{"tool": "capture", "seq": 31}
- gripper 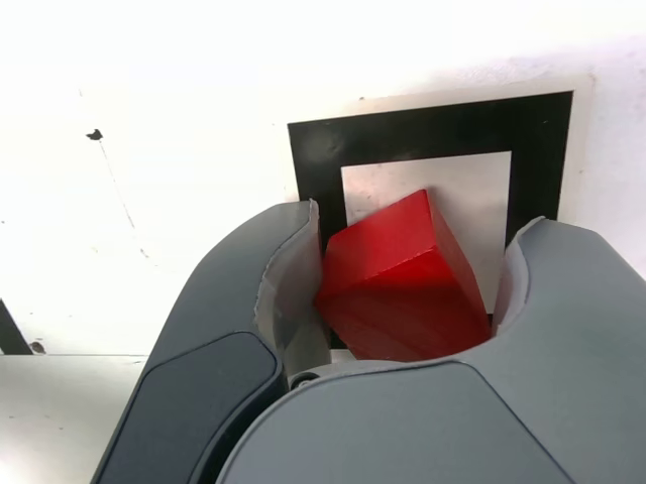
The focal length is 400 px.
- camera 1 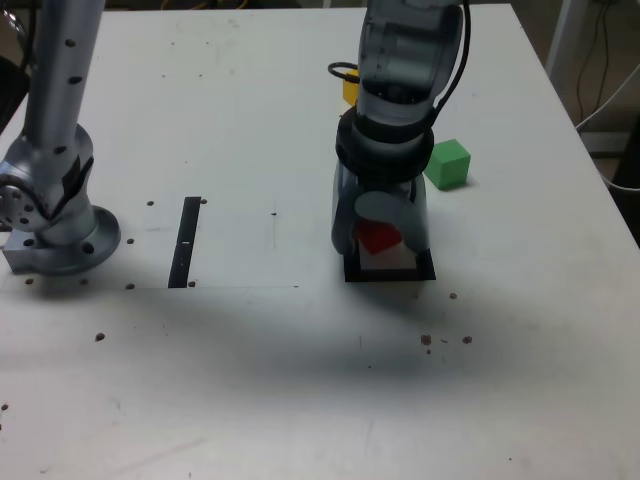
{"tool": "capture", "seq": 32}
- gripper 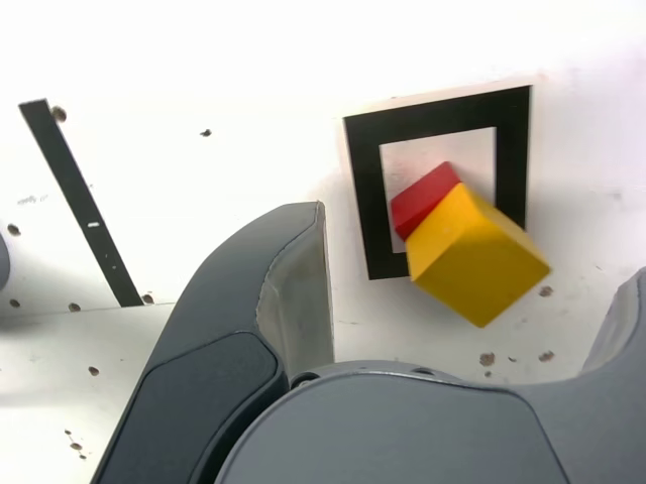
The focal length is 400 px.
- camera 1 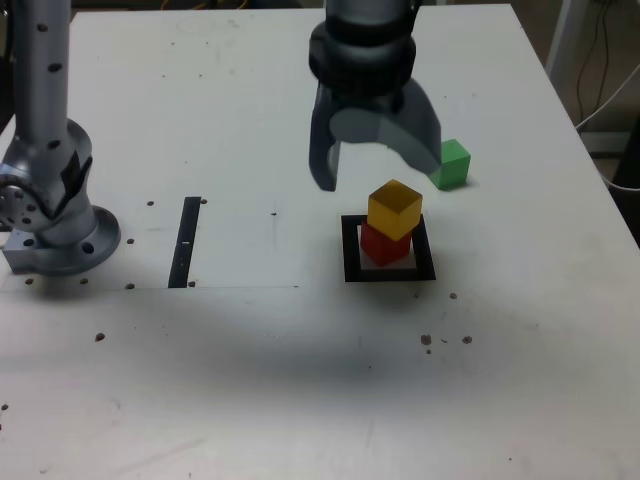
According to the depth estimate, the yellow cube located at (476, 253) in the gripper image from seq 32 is 0.159 m from the camera.
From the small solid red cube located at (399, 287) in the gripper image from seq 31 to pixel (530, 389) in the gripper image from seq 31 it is 0.060 m.
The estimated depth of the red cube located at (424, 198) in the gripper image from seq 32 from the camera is 0.204 m.
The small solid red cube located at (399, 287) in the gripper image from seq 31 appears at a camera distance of 0.115 m.
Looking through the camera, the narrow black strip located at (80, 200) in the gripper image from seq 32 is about 0.258 m away.
